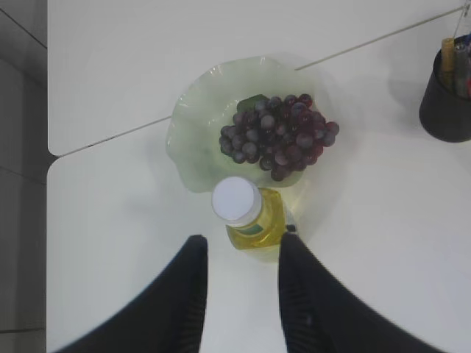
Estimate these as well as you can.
### Robot, how far are your fingertips from the pen holder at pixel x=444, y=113? I need it in cm. A rough figure will do. Answer in JSON.
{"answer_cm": 39}

### In this wrist-cam shot, is the grape at pixel x=305, y=141 on the left or the right side of the fingers? Answer in JSON.
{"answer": "right"}

### What's the depth to the bottle at pixel x=255, y=216? I need it in cm. A rough figure will do. Answer in JSON.
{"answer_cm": 31}

### Compute the depth of the grape at pixel x=305, y=141 in camera coordinates. I need it in cm. A rough figure will do. Answer in JSON.
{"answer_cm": 41}

### Left or right: where is the bottle at pixel x=255, y=216 relative to the jaws? Answer in JSON.
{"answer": "right"}

